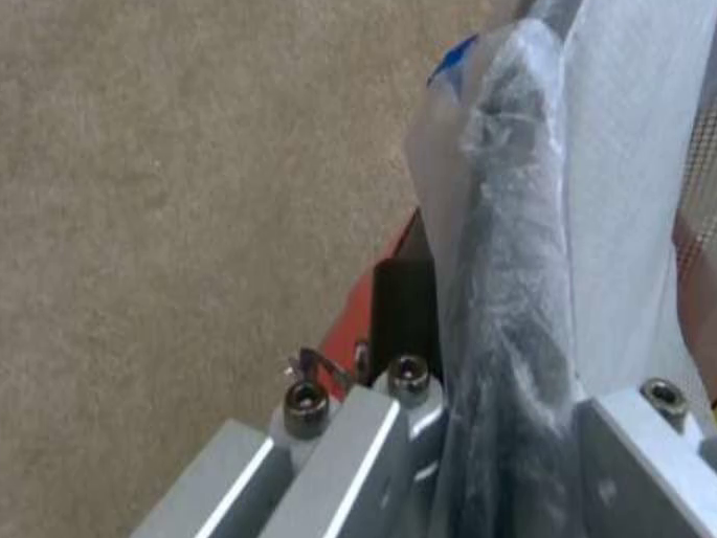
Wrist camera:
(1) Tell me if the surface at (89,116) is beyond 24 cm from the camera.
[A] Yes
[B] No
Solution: [A]
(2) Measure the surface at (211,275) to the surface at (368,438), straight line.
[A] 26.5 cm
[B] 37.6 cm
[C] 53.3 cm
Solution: [B]
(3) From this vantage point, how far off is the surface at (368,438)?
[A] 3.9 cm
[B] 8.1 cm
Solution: [B]
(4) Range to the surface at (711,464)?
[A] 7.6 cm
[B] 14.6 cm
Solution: [A]
